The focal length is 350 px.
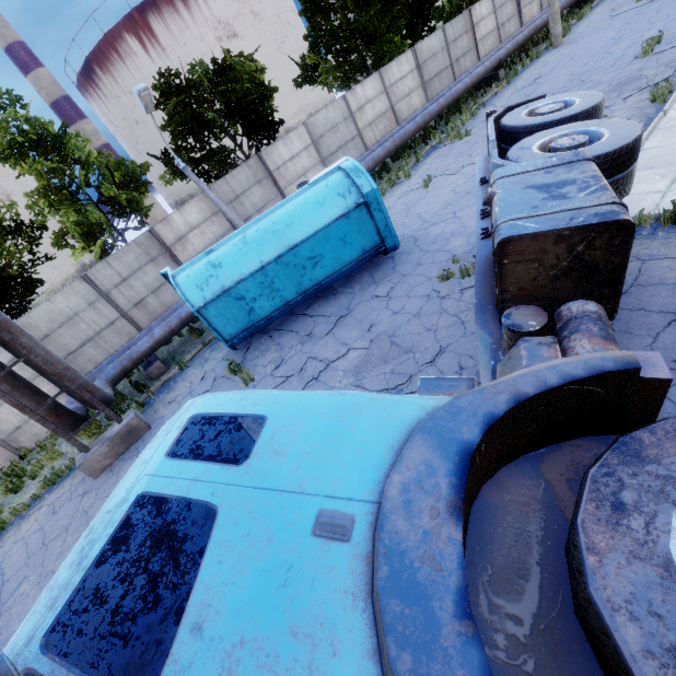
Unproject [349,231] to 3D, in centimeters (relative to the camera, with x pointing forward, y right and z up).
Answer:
(910, 30, 277)

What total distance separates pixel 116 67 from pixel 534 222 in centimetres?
9608

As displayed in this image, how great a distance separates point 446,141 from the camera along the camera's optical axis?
1625cm

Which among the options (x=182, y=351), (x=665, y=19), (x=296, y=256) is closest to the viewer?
(x=296, y=256)

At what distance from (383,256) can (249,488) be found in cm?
951

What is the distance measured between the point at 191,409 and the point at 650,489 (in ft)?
8.02

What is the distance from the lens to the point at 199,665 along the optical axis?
4.15ft

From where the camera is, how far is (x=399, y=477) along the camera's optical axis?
4.89ft

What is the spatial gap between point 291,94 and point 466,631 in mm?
95076

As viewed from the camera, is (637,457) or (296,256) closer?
(637,457)

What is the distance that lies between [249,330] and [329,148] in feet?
40.8

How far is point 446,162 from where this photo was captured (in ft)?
46.2

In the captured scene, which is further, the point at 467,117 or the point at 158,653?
the point at 467,117

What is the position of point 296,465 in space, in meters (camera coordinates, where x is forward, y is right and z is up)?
(1.77, -0.21, -0.65)

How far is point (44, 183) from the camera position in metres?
15.2

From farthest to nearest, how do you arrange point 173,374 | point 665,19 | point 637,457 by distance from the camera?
point 665,19, point 173,374, point 637,457

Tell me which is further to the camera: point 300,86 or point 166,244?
point 300,86

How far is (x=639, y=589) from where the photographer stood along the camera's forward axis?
3.66 ft

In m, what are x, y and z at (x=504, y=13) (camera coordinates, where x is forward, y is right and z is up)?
(23.47, 11.16, 21.69)

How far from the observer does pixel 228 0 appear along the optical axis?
2644 inches

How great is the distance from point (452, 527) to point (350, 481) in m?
0.49

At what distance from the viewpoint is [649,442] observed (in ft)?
4.65

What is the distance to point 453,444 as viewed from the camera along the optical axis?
1524 mm
